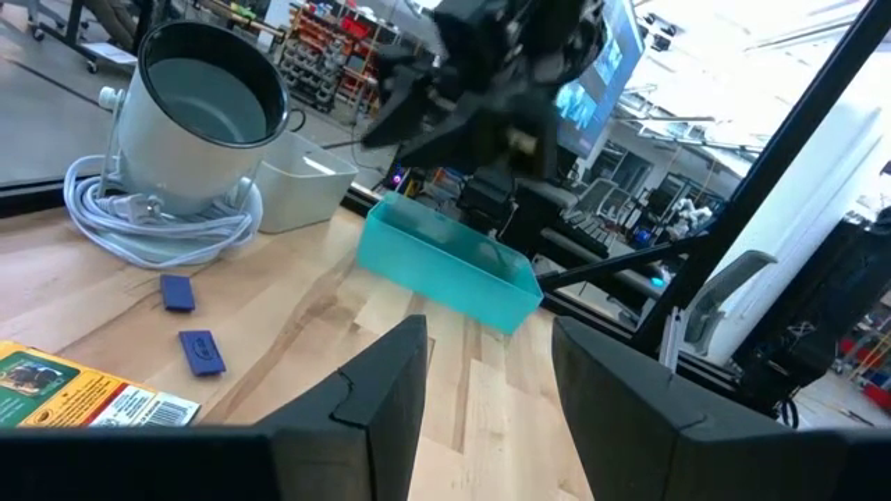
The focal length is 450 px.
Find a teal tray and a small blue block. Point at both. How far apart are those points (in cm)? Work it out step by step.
Teal tray: pixel (422, 249), depth: about 56.5 cm
Small blue block: pixel (199, 347), depth: about 29.7 cm
Gap in the image plane: about 14.8 cm
Depth gap = 56.5 - 29.7 = 26.8 cm
Distance = sqrt(gap in the image plane^2 + depth gap^2) = sqrt(14.8^2 + 26.8^2) = 30.6 cm
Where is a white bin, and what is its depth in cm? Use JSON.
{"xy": [304, 178], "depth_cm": 54.7}
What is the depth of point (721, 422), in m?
0.059
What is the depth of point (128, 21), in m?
2.987
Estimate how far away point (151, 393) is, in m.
0.243
